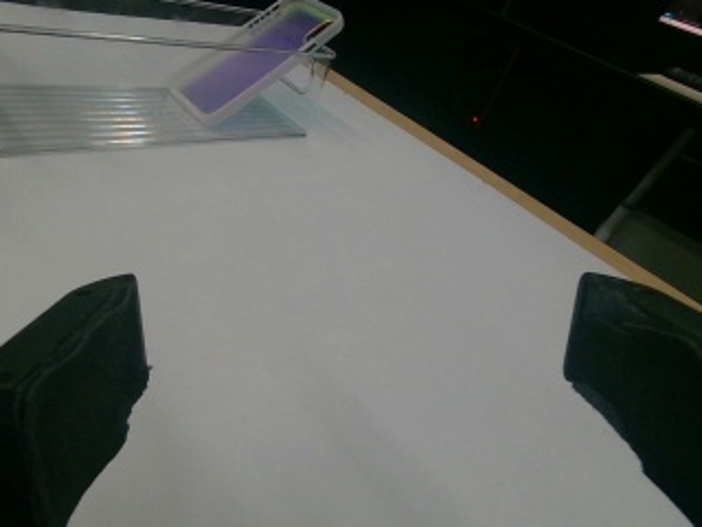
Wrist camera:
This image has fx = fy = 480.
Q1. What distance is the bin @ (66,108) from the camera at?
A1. 13 inches or so.

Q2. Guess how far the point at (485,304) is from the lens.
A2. About 12 inches from the camera.

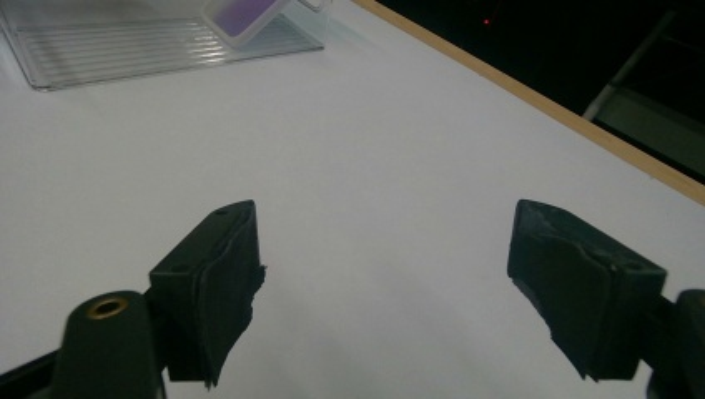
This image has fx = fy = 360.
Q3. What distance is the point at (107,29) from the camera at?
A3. 12 inches or so.

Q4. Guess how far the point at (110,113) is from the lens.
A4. About 10 inches from the camera.

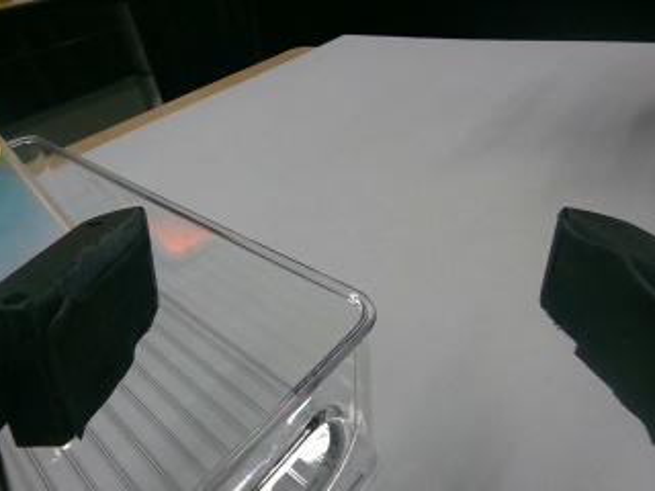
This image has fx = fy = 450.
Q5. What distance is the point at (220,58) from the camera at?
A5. 94 inches or so.

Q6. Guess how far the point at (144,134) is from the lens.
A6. About 18 inches from the camera.

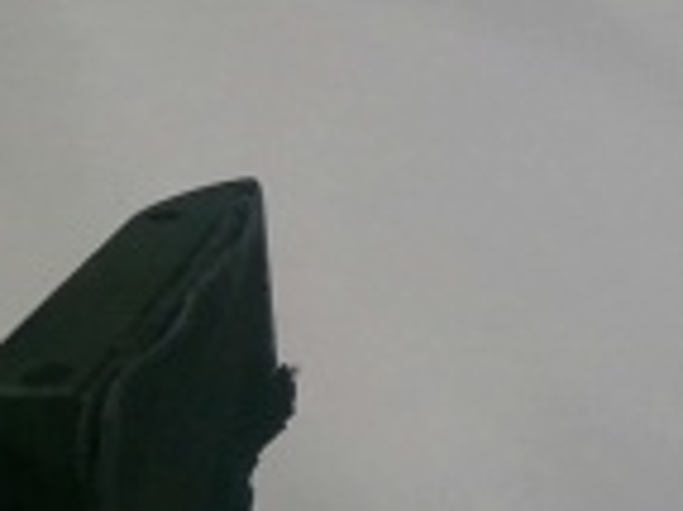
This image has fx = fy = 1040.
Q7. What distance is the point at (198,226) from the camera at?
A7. 4 inches or so.

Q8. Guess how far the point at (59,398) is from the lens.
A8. About 3 inches from the camera.

